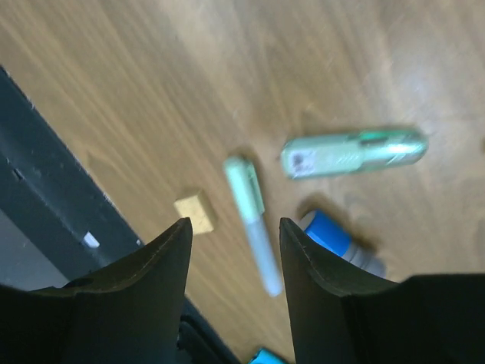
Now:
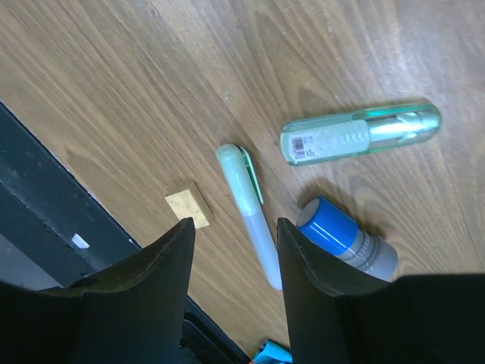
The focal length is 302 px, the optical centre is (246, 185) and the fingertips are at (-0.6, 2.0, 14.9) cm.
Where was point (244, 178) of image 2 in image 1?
[248, 188]
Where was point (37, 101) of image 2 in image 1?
[67, 109]
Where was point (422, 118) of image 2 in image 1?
[409, 143]
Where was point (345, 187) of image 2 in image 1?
[340, 202]
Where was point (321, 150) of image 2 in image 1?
[319, 167]
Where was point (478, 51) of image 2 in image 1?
[460, 87]
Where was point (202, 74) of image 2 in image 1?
[215, 93]
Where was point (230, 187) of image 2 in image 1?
[234, 196]
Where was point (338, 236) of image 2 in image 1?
[331, 246]
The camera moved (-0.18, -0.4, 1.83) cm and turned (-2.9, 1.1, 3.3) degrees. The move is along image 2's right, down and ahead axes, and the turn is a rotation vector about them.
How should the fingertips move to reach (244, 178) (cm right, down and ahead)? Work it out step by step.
Match in image 1: (248, 188)
Lens distortion: small
Without the rotation = (248, 188) rotated by (2.9, -1.1, -3.3) degrees = (242, 173)
Parallax in y = 173 - 178 = -5 px, too small to triangulate
Depth ~ 18.8 cm
Right of the camera = (x - centre x) * depth / focal length = (244 - 246) * 18.8 / 302 = -0.1 cm
Down from the camera = (y - centre y) * depth / focal length = (178 - 185) * 18.8 / 302 = -0.4 cm
From the fingertips = (right, down, depth) - fingertips = (-0.1, -0.4, 18.8) - (-0.6, 2.0, 14.9) = (0.5, -2.4, 3.9) cm
Between the fingers? no
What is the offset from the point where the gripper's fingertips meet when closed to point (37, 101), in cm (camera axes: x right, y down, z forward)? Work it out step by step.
Match in image 1: (67, 109)
Lens distortion: small
Without the rotation = (67, 109) rotated by (2.9, -1.1, -3.3) degrees = (52, 102)
Parallax in x = 52 - 37 = 15 px
Pixels from centre = 52 - 246 = -194 px
Depth = (focal length * move right - pixels from centre * move ahead) / parallax = (302 * (-0.18) - (-194) * 1.83) / 15 = (-54.36 - (-355.02)) / 15 = 300.66 / 15 = 20.0 cm
Right of the camera ~ -14.1 cm
Down from the camera ~ -5.6 cm
From the fingertips = (right, down, depth) - fingertips = (-14.1, -5.6, 20.0) - (-0.6, 2.0, 14.9) = (-13.5, -7.6, 5.1) cm
Between the fingers? no
